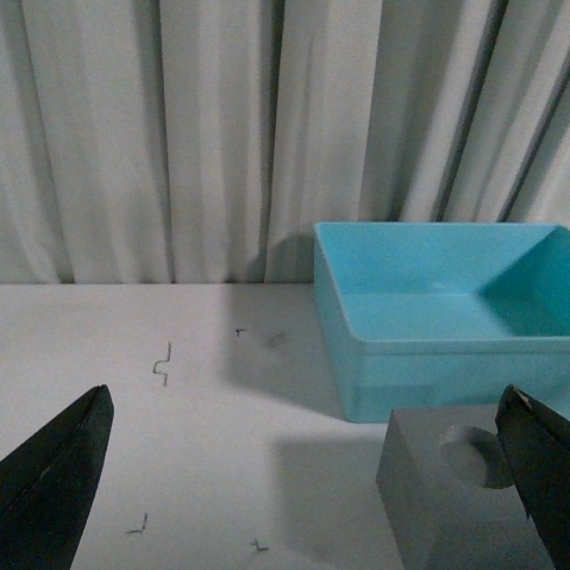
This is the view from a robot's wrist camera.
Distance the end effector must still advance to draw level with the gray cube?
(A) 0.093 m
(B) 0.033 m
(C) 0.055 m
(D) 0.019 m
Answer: A
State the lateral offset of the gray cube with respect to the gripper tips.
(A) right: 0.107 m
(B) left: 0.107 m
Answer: A
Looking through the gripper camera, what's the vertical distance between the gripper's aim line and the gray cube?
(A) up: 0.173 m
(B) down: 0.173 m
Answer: B
